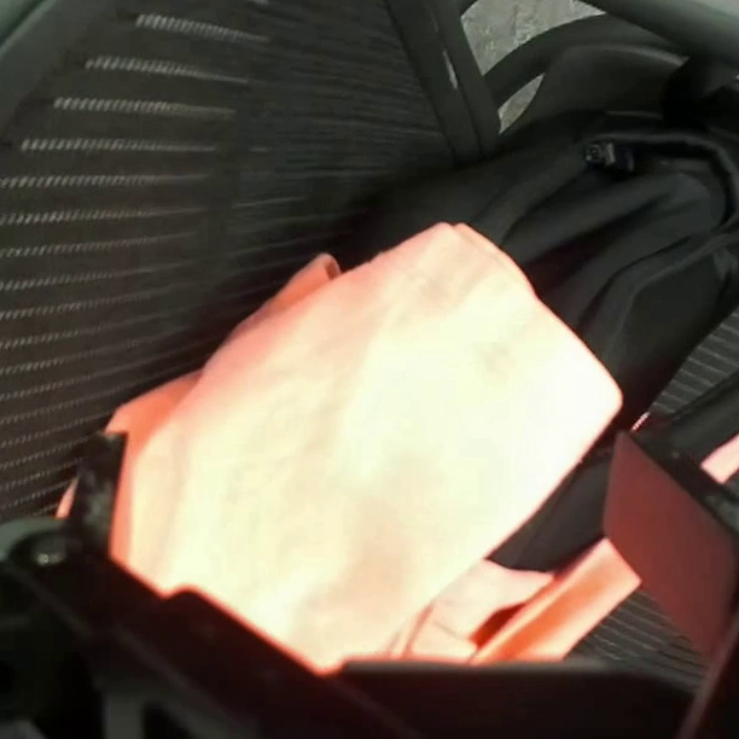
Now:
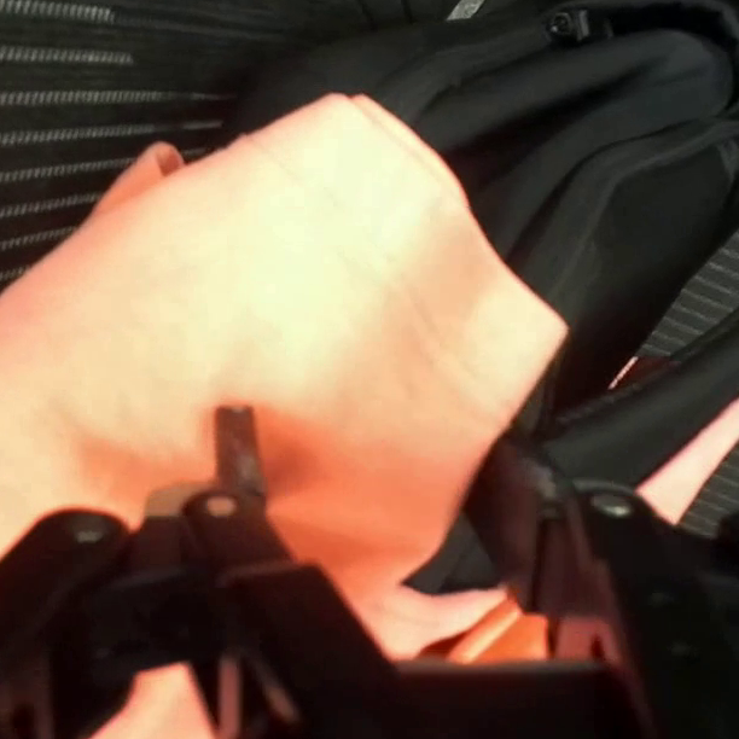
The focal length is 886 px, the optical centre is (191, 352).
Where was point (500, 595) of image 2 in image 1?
[549, 577]
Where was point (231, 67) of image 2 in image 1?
[364, 196]
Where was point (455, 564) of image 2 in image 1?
[525, 549]
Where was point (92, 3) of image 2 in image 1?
[298, 168]
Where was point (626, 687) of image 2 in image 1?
on the gripper
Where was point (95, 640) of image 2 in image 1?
on the gripper
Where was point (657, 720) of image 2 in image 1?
on the gripper
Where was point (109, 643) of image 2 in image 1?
on the gripper
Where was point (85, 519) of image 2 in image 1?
on the gripper
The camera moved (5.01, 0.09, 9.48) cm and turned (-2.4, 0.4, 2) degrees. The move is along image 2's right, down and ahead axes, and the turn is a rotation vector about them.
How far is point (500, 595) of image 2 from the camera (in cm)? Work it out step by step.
Same point in image 1: (549, 577)
Lens distortion: small
With the camera's turn undone = (549, 577) rotated by (2.4, -0.4, -2) degrees = (545, 525)
Shift in y = 525 - 595 = -70 px
Pixels from centre = 525 - 352 = 173 px
Depth = (focal length * move down - pixels from centre * move ahead) / shift = (886 * 0.09 - 173 * 9.48) / (-70) = (79.74 - 1640.04) / (-70) = -1560.3 / (-70) = 22.3 cm
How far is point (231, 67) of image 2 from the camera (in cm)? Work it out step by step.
Same point in image 1: (364, 196)
Lens distortion: small
With the camera's turn undone = (364, 196) rotated by (2.4, -0.4, -2) degrees = (353, 152)
Shift in x = 353 - 231 = 122 px
Pixels from centre = 353 - 191 = 162 px
Depth = (focal length * move right - pixels from centre * move ahead) / shift = (886 * 5.01 - 162 * 9.48) / 122 = (4438.86 - 1535.76) / 122 = 2903.1 / 122 = 23.8 cm
